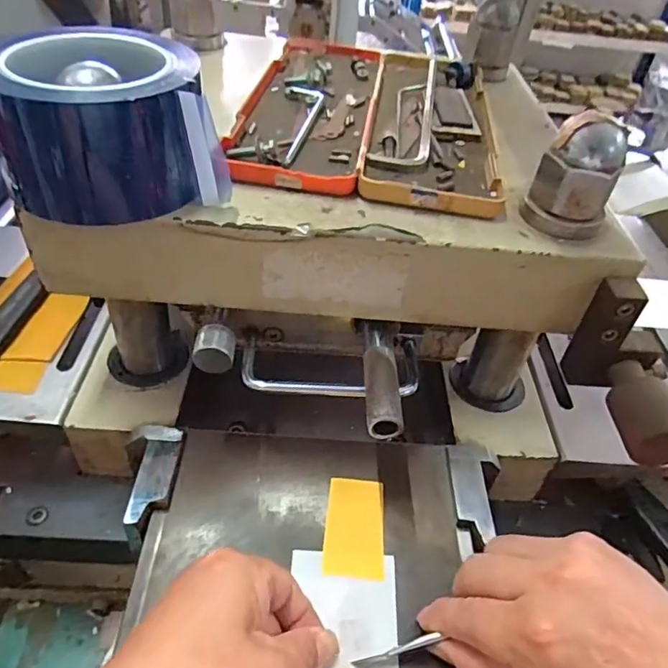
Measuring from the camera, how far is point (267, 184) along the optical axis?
32.1 centimetres

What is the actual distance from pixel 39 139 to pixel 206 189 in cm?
8.3

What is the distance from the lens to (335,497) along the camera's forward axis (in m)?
0.351

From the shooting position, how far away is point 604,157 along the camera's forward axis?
0.291 metres

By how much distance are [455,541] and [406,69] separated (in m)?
0.395

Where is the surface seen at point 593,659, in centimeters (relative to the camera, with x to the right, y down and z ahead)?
(10.4, 13.0, 21.4)

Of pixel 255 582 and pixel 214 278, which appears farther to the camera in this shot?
pixel 214 278

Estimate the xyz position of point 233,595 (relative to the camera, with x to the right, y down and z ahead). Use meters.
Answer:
(-0.044, 0.114, 0.234)

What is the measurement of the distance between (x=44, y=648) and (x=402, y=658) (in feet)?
0.994

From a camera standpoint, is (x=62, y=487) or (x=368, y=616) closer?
(x=368, y=616)

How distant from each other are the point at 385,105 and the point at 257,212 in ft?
0.584

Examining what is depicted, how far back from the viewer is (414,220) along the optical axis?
12.24 inches

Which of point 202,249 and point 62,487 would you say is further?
point 62,487

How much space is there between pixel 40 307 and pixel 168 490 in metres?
0.209

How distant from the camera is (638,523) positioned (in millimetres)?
429

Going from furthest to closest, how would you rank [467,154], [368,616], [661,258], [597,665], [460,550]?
[661,258] → [467,154] → [460,550] → [368,616] → [597,665]

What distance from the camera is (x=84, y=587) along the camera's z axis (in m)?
0.435

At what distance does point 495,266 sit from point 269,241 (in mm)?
129

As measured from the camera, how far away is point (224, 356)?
0.320 meters

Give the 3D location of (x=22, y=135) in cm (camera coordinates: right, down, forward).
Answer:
(-15.2, -9.7, 26.3)

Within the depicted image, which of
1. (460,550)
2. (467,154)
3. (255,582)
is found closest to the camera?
(255,582)

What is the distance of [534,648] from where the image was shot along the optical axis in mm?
221

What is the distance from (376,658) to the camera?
0.284m
